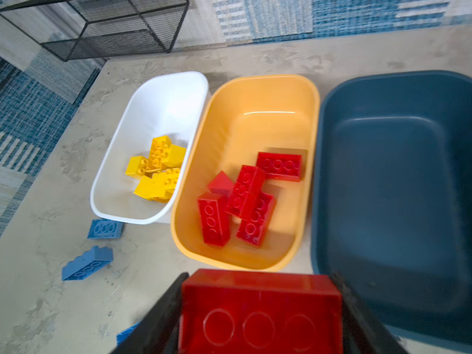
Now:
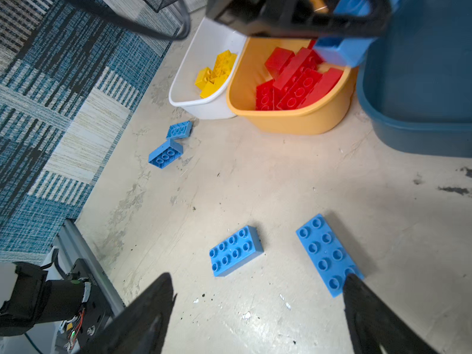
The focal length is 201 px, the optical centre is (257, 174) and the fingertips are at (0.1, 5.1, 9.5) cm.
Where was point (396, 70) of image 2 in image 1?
[337, 206]
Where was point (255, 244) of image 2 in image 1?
out of view
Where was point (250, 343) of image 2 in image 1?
out of view
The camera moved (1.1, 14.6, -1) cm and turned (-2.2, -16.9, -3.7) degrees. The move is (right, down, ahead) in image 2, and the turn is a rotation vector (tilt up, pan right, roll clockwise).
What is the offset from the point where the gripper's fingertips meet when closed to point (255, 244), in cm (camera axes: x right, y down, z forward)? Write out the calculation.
Match in image 1: out of view, so can't triangulate
Estimated depth ≈ 23.7 cm
Right of the camera ≈ -0.3 cm
Down from the camera ≈ 7.7 cm
Offset = (right, down, depth) − fingertips = (-0.3, 7.7, 23.7) − (0.1, 5.1, 9.5) = (-0.4, 2.6, 14.2) cm
Between the fingers? no
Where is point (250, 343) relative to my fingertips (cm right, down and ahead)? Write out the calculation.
Match in image 1: out of view, so can't triangulate
Estimated depth ≈ 21.5 cm
Right of the camera ≈ -0.8 cm
Down from the camera ≈ 16.9 cm
Offset = (right, down, depth) − fingertips = (-0.8, 16.9, 21.5) − (0.1, 5.1, 9.5) = (-0.9, 11.8, 12.0) cm
Between the fingers? no
